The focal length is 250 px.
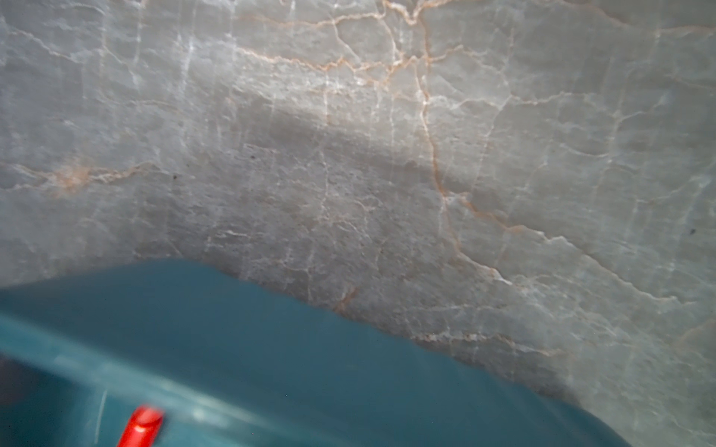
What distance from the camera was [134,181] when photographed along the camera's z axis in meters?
0.10

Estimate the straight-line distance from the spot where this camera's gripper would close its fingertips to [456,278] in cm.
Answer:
4.9

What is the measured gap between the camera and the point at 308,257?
10.4cm

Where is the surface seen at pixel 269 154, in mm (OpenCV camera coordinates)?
(-36, -24, 101)

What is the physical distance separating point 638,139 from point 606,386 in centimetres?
9.5

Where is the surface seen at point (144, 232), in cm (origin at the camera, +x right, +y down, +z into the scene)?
(-9.0, 0.6, 10.5)

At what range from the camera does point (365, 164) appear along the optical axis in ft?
0.33

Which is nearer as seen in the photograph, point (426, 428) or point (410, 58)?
point (426, 428)

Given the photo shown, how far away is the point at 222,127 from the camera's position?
100 mm

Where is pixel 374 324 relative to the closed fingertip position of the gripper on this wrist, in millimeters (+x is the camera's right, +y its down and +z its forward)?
(6, -9, 11)

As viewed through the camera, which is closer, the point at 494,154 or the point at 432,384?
the point at 432,384

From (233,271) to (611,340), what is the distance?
159 millimetres

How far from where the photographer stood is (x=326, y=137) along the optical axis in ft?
0.33

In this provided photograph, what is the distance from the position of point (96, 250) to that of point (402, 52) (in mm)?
147

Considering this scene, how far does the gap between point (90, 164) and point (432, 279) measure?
0.15 m

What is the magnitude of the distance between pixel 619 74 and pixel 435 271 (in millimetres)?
98

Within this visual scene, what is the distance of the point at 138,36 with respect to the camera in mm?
99

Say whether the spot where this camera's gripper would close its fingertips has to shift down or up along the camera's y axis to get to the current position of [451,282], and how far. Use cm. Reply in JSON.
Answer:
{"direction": "up", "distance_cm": 2.6}

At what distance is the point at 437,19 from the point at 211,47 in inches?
3.46

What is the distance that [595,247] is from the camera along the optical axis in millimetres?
100

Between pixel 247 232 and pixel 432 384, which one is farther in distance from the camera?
pixel 247 232

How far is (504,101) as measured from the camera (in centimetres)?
9.7

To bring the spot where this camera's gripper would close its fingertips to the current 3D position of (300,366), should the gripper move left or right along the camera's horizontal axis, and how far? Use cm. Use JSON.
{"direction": "left", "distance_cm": 1.7}

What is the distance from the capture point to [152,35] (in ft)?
0.32

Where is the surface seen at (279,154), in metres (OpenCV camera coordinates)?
(-0.032, -0.024, 0.101)
